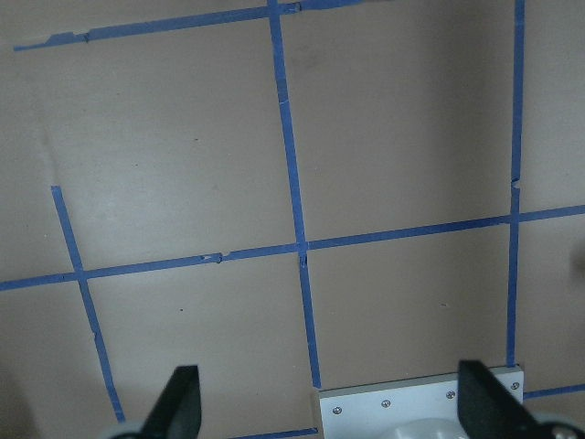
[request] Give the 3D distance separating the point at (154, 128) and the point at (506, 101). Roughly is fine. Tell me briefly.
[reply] The straight-line distance between the point at (154, 128) and the point at (506, 101) is 360 mm.
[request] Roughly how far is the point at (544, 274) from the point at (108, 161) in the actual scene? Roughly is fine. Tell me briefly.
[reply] The straight-line distance between the point at (544, 274) and the point at (108, 161) is 500 mm.
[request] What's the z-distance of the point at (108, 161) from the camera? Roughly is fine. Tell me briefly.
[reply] The distance between the lens and the point at (108, 161) is 436 mm.
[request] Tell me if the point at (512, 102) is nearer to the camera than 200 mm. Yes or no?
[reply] no
